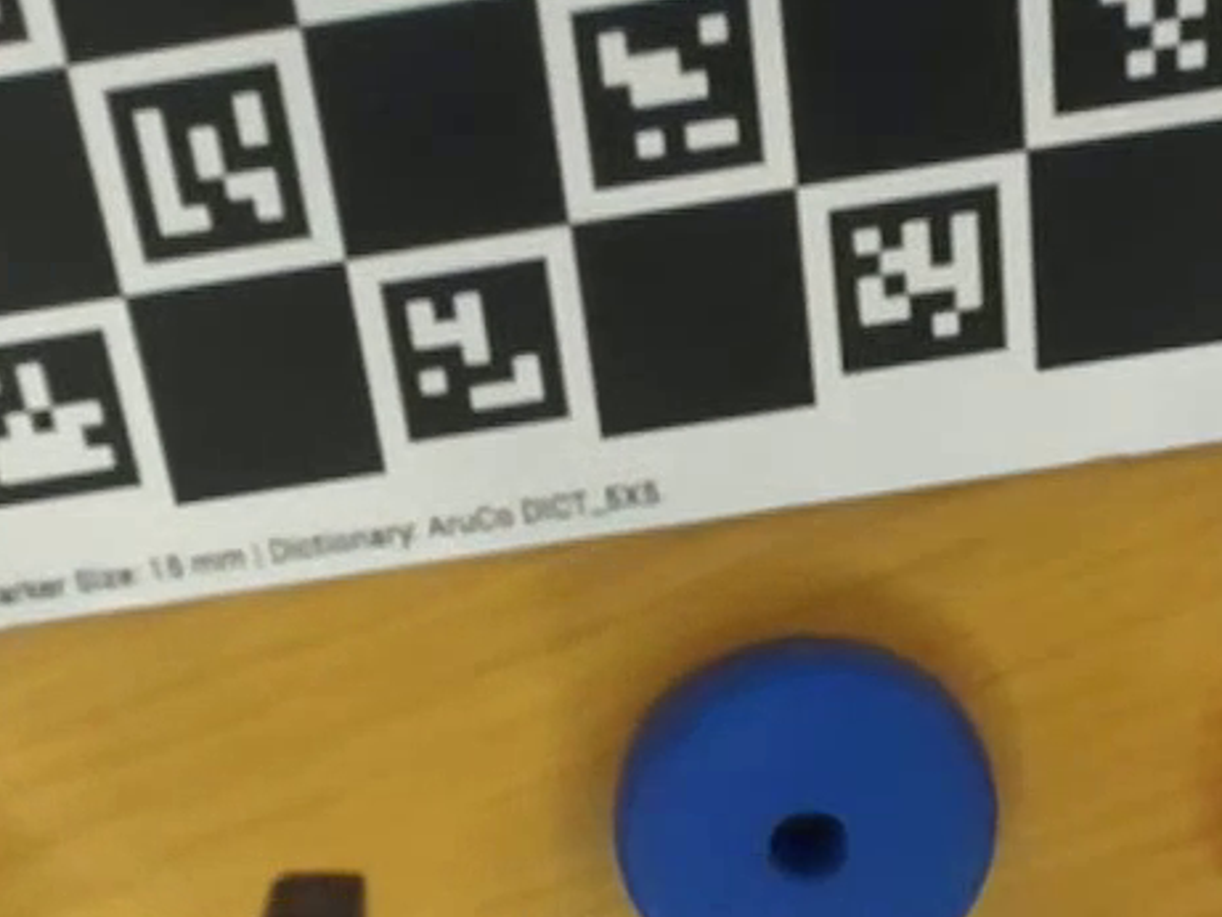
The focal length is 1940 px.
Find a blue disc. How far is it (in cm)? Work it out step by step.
Position in the image: (804, 814)
Edge pixels: (616, 820), (995, 820)
Apparent size = 995 - 616 = 379 px
Physical size ≈ 3.7 cm
Depth = focal length * physical size / apparent size = 1940 * 3.7 / 379 = 18.9 cm
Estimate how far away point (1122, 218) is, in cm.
17.1
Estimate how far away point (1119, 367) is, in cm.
17.6
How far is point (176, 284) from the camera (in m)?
0.171
